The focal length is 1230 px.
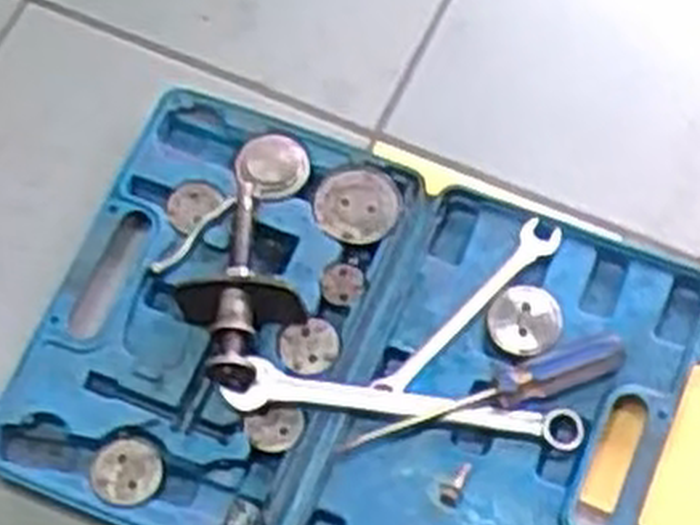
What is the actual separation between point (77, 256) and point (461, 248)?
11.26 inches

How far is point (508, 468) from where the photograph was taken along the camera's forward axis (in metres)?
0.81

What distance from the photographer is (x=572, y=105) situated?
1043 millimetres

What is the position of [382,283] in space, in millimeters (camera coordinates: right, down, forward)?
(24, 15, 873)

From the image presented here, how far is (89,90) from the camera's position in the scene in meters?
0.98

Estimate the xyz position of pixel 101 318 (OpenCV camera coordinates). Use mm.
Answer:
(-181, 42, 904)

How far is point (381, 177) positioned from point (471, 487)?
235 millimetres

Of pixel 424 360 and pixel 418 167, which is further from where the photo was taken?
pixel 418 167

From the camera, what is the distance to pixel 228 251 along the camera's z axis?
88.8 cm

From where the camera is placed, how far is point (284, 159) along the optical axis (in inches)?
36.27

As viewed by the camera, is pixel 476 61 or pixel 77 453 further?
pixel 476 61

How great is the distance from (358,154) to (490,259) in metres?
0.13

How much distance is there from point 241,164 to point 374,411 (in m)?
0.22

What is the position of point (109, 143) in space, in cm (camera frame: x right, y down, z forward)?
(-18.3, -9.0, 95.7)

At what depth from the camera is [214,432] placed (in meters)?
0.85

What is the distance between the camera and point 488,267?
0.87m

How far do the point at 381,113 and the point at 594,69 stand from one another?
0.22 m

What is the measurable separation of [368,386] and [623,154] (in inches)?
14.05

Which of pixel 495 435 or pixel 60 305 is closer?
pixel 495 435

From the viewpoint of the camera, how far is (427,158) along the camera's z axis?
36.84 inches

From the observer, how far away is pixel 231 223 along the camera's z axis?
0.90m
